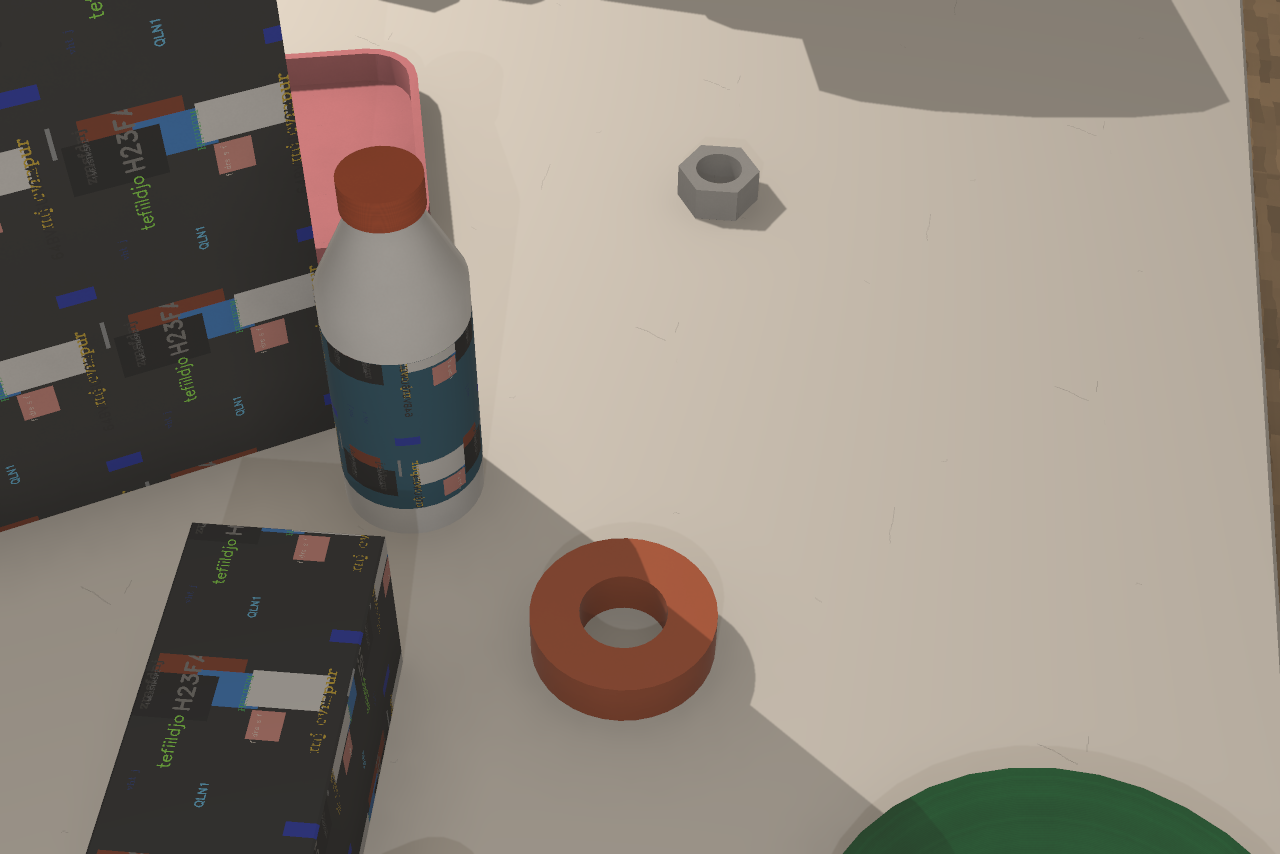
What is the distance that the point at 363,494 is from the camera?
695 millimetres

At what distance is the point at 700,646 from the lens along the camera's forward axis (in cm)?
64.7

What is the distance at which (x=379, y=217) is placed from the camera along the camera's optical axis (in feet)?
1.976

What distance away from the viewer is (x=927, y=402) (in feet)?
2.478

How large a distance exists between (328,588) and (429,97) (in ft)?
1.194

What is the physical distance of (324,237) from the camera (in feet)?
2.672

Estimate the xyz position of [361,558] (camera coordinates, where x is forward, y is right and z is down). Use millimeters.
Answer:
(602, -92, 43)

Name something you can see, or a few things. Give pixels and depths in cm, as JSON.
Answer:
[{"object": "bottle", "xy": [399, 349], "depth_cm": 63.1}, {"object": "nut", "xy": [718, 182], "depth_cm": 84.8}]

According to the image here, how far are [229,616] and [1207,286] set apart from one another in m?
0.457

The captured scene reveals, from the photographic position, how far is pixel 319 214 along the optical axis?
825 millimetres

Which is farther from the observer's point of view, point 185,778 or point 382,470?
point 382,470

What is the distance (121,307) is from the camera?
0.651 m

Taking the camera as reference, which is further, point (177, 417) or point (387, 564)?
point (177, 417)

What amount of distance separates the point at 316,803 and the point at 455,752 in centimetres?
10.3

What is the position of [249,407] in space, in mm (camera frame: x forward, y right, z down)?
(712, -152, -8)

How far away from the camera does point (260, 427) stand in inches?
28.42

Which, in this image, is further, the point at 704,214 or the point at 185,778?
the point at 704,214

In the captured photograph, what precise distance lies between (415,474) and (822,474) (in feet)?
0.537
